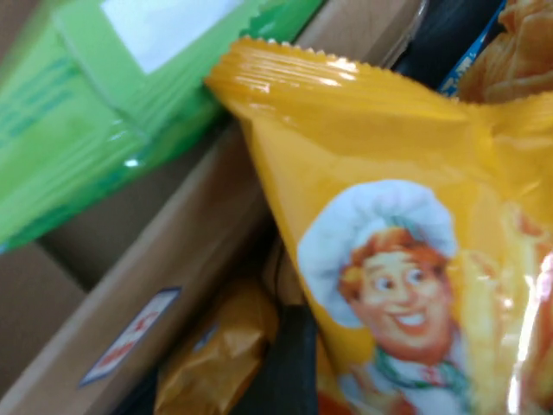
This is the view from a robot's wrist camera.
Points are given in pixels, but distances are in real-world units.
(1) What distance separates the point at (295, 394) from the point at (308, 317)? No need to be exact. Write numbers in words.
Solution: One inch
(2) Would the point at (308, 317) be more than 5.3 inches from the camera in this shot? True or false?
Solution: False
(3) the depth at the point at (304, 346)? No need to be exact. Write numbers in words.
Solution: Four inches
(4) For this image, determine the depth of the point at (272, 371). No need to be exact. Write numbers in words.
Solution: Three inches
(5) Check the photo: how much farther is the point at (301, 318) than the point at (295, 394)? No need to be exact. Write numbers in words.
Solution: One inch
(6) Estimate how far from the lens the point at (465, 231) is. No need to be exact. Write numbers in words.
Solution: Four inches
